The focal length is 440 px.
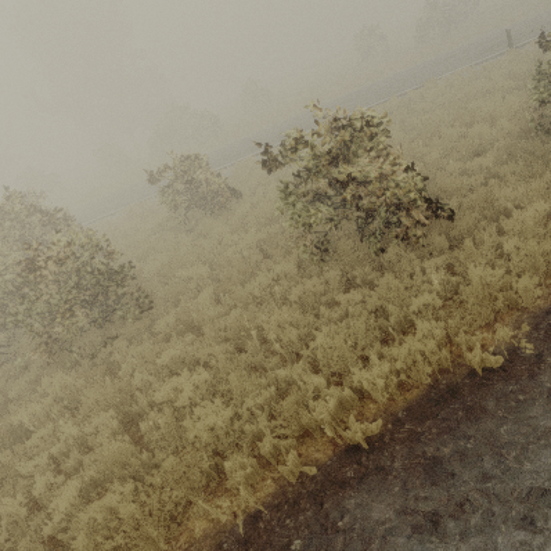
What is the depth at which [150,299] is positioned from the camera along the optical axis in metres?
10.4

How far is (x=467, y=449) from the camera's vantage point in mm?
4580

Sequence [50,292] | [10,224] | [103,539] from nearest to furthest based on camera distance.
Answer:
1. [103,539]
2. [50,292]
3. [10,224]

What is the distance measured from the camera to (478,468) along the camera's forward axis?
4370mm

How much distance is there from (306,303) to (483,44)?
2162 centimetres

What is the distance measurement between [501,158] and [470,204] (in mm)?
2290

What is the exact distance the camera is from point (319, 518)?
4.63 metres

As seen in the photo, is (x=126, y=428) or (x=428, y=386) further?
(x=126, y=428)

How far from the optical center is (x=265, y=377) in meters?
6.60

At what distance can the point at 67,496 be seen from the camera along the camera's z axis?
5821 mm

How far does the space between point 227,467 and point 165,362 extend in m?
2.87

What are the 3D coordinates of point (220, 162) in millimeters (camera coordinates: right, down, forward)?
(-2819, -5927, 22788)

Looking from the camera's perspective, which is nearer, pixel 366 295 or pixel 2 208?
pixel 366 295

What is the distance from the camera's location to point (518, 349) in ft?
17.5

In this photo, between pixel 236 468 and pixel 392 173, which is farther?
pixel 392 173

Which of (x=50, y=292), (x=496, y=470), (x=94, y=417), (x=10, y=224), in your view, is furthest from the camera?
(x=10, y=224)

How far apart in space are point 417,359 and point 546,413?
4.61ft

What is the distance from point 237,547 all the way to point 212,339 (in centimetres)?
334

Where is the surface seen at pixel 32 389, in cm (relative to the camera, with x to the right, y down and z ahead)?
(-493, 229, 937)

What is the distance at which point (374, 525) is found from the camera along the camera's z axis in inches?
171
